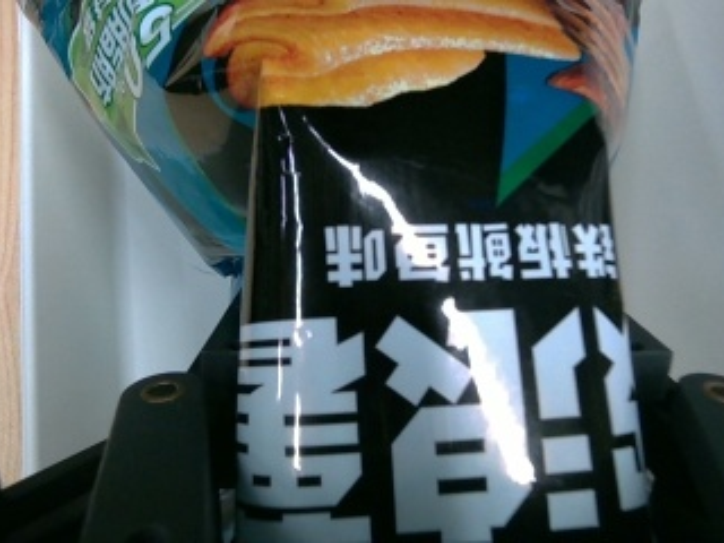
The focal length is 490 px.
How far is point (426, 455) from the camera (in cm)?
6.1
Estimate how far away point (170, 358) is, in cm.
15.9
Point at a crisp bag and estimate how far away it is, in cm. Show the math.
Pixel: (440, 412)
Edge pixels: (245, 276), (616, 265)
Apparent size = sqrt((616 - 245)**2 + (276 - 265)**2) = 371 px
Real size ~ 5.0 cm
Distance = focal length * real size / apparent size = 490 * 5.0 / 371 = 6.6 cm
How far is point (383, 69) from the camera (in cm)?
6.6
